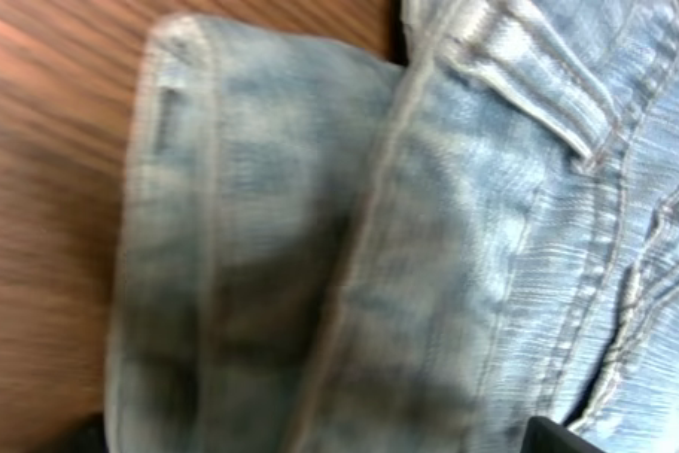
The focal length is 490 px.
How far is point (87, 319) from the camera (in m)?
0.091
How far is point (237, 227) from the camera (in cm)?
9.9
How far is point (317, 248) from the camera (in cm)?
10.6
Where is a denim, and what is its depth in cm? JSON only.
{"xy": [233, 248], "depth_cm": 9.9}
